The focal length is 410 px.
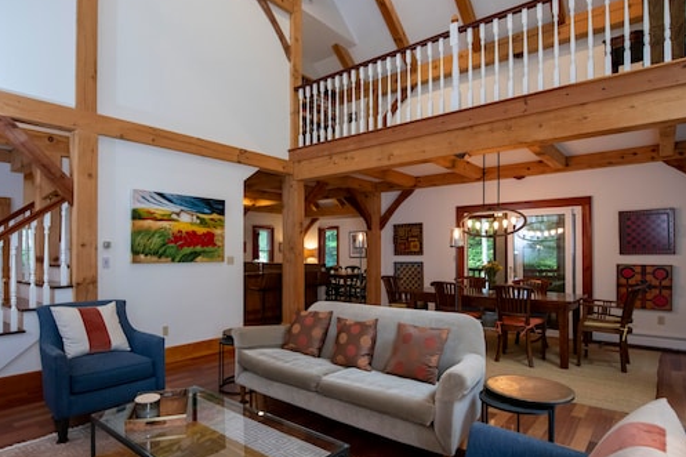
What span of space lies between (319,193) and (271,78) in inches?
83.1

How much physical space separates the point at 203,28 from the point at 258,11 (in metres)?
1.09

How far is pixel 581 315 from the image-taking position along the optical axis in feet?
17.4

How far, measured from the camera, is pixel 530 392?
2275 millimetres

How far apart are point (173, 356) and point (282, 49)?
4.61 meters

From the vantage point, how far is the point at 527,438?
1.65m

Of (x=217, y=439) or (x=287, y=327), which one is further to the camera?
(x=287, y=327)

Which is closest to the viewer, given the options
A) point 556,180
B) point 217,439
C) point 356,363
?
point 217,439

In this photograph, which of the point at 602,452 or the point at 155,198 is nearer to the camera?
the point at 602,452

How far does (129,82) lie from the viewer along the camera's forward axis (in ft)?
14.4

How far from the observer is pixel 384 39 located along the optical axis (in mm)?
7396

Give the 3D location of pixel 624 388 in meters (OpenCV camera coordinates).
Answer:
(2.70, 1.54, 4.18)

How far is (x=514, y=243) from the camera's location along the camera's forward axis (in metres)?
7.18

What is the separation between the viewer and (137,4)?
4.47 meters

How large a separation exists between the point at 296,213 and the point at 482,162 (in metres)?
3.12

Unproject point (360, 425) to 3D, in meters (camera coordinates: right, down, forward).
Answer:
(0.11, 1.27, 2.66)

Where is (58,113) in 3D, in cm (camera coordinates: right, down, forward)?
(-273, -110, 377)

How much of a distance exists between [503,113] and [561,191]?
3.15 metres

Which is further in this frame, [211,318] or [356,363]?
[211,318]

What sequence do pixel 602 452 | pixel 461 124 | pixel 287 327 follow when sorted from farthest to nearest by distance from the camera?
pixel 461 124, pixel 287 327, pixel 602 452

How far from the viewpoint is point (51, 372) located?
2.72 meters

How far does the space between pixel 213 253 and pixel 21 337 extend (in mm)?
2193

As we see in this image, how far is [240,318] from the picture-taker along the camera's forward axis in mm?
5574
